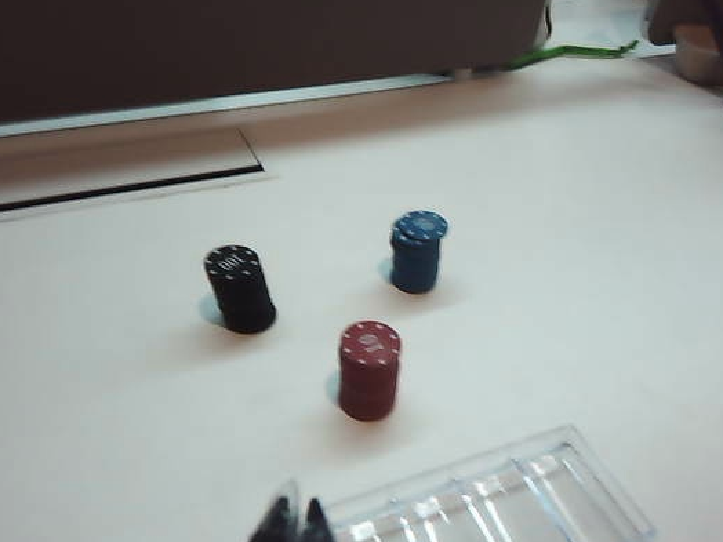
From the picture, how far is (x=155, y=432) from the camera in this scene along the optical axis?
388mm

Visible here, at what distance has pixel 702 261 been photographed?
1.859 ft

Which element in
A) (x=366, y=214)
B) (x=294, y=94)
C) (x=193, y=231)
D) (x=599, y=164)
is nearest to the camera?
(x=193, y=231)

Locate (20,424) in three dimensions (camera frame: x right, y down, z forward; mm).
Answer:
(-210, 94, 386)

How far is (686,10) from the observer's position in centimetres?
91.6

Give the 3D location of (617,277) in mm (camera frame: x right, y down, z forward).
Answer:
(219, 6, 540)

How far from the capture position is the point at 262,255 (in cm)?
53.0

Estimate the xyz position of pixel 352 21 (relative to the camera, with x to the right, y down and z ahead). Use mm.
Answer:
(-10, -284, 714)

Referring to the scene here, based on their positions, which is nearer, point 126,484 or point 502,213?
point 126,484

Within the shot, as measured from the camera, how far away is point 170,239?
53.9cm

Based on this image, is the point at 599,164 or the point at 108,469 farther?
the point at 599,164

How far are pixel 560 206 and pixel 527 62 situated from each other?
36.8 cm

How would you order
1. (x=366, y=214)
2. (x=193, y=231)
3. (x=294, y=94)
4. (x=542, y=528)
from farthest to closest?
(x=294, y=94) > (x=366, y=214) > (x=193, y=231) > (x=542, y=528)

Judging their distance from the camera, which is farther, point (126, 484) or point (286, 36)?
point (286, 36)

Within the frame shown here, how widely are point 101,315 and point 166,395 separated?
96 mm

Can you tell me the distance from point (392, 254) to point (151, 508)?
251 mm

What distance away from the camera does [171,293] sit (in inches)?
19.12

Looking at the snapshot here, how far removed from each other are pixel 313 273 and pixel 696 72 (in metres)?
0.703

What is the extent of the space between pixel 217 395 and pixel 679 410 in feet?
1.024

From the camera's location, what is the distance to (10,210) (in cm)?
55.4

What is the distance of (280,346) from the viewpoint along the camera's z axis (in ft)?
1.478

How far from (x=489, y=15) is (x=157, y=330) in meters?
0.577

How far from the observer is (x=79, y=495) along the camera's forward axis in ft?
1.155
